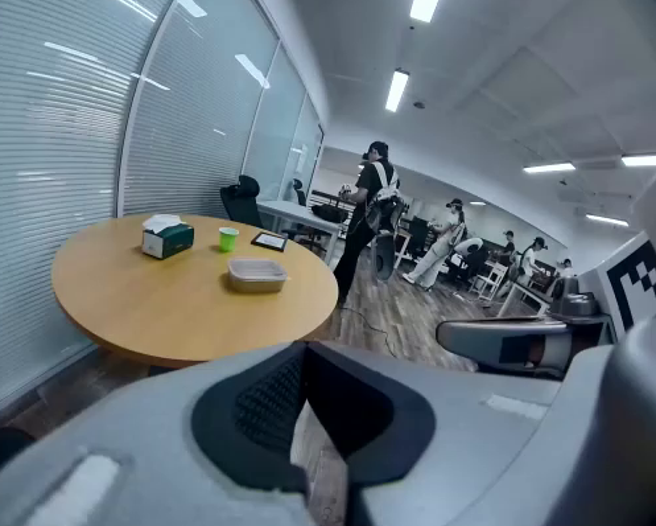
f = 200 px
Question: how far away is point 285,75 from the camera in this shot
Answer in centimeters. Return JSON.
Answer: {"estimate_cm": 156.0}

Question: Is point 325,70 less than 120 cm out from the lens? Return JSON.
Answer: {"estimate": false}

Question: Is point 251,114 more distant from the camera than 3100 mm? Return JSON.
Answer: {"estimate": false}

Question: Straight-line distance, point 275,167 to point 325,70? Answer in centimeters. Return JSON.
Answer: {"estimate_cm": 201.8}

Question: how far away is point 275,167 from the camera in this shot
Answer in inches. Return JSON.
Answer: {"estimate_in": 87.3}

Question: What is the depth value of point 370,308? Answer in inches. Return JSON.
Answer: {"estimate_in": 87.5}

